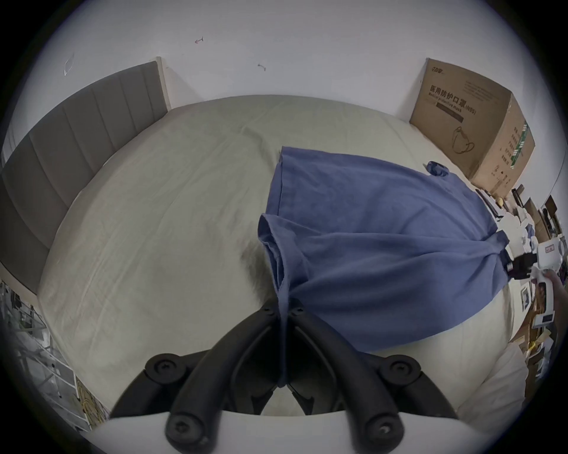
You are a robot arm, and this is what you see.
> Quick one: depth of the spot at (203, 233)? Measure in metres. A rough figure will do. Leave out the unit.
0.20
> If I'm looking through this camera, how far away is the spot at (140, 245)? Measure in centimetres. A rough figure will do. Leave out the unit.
18
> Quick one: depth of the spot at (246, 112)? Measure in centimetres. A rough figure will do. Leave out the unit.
49
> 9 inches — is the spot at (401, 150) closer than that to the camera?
no
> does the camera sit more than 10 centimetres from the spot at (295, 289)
yes
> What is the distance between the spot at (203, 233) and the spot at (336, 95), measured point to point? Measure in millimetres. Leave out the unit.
972
